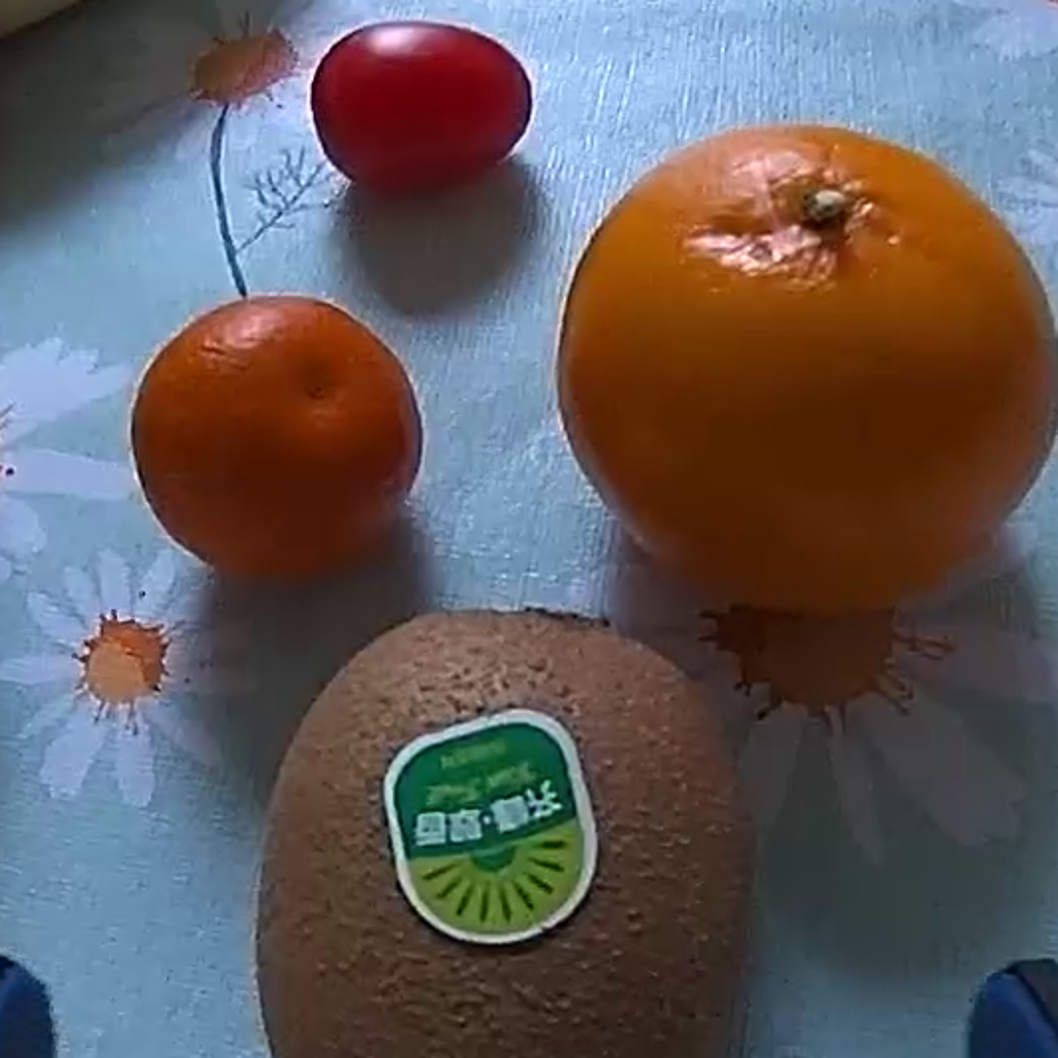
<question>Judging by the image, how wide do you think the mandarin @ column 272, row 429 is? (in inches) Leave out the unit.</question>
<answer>1.4</answer>
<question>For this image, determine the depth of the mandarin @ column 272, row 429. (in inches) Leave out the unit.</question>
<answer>5.5</answer>
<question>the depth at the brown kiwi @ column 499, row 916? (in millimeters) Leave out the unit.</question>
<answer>103</answer>
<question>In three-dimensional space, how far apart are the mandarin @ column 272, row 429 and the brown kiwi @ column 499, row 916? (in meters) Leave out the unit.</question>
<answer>0.066</answer>
